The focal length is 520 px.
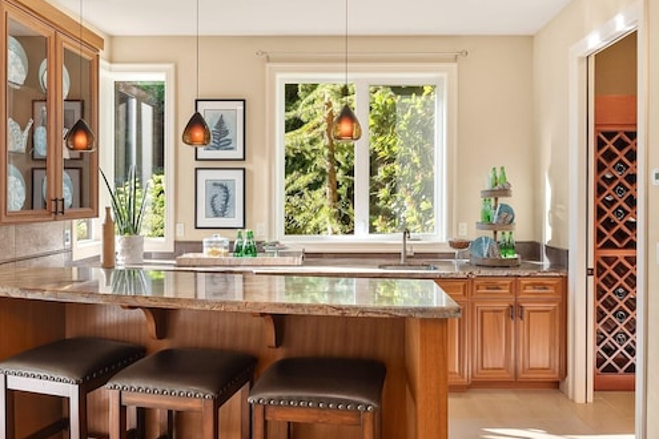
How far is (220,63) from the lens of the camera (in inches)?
170

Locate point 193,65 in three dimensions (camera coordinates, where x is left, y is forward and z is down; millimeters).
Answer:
(1121, 4346, -1274)

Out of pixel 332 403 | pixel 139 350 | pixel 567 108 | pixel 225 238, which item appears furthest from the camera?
pixel 225 238

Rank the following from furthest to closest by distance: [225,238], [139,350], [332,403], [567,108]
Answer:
[225,238] → [567,108] → [139,350] → [332,403]

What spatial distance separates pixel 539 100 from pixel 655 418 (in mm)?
2474

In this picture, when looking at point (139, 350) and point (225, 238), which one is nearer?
point (139, 350)

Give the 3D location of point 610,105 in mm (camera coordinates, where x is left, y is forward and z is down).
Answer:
(-1961, 3557, -794)

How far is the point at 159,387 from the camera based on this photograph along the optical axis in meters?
1.90

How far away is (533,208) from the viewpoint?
4228mm

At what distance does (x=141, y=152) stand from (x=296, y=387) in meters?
3.31

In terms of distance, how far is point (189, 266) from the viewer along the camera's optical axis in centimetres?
397

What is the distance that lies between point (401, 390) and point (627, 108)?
2.71 meters

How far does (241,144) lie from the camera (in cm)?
432

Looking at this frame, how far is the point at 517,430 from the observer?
3120 mm

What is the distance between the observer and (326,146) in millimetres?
4428

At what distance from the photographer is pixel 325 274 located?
3601mm

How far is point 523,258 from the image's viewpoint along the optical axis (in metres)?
4.22

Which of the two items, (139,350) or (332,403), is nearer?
(332,403)

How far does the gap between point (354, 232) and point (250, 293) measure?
101 inches

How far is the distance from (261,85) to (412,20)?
1.32 metres

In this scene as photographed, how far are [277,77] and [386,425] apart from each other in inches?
121

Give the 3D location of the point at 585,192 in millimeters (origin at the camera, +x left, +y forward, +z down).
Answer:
(-1720, 3440, -184)
